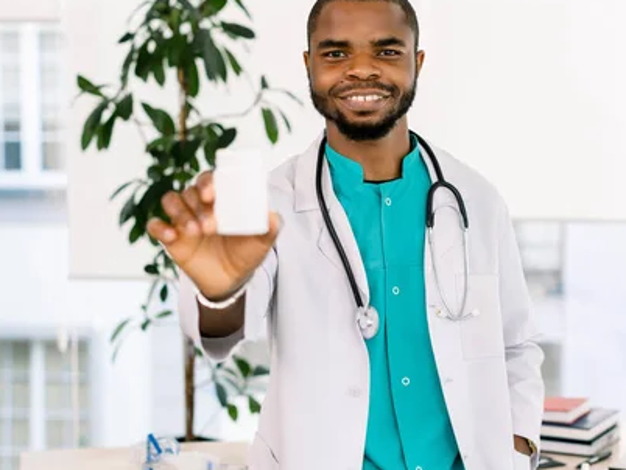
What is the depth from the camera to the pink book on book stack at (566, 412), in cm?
243.6
